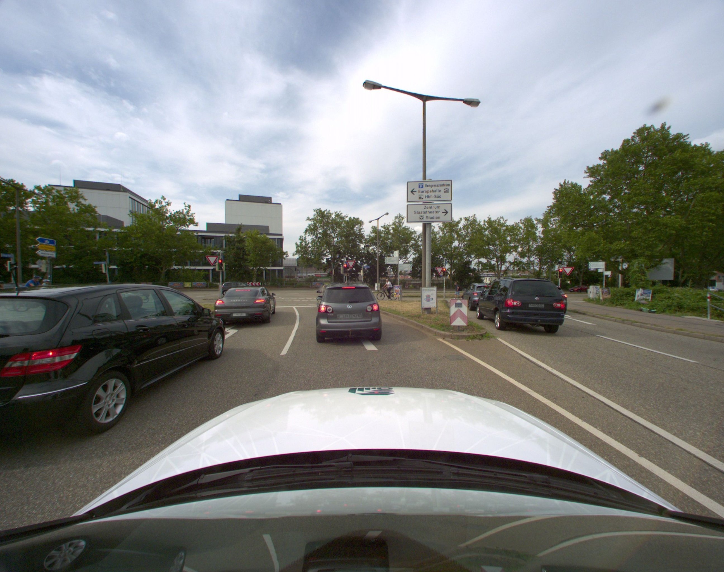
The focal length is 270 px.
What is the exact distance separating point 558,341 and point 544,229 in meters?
66.5

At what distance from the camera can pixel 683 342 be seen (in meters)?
7.48

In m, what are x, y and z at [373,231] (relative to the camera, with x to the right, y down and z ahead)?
(1.09, -9.00, 46.39)

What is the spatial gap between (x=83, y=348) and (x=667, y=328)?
603 inches

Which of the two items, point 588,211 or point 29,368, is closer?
point 29,368

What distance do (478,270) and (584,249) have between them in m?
23.1

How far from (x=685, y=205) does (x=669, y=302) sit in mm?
27973

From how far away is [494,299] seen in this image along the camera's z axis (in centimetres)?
935

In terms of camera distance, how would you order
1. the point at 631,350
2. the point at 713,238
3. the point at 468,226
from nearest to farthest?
the point at 631,350
the point at 713,238
the point at 468,226

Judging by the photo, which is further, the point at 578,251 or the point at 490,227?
the point at 490,227

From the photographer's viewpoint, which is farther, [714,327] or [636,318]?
[636,318]

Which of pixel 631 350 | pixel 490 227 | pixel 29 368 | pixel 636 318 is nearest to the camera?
pixel 29 368

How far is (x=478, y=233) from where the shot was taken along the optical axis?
49.0 m

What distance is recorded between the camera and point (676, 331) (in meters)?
9.30

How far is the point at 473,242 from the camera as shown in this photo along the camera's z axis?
50.9 meters

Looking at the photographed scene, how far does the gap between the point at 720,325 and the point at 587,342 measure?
785 cm

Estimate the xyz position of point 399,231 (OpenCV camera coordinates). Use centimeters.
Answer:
(547, -886, 4624)

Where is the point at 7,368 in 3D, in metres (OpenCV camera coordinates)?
(-3.30, 0.76, 2.49)

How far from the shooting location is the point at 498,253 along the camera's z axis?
5931cm

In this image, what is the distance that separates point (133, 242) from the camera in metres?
37.9

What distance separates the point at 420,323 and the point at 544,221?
211 feet

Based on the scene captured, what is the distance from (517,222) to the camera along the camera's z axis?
191ft

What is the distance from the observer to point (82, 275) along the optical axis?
116 feet
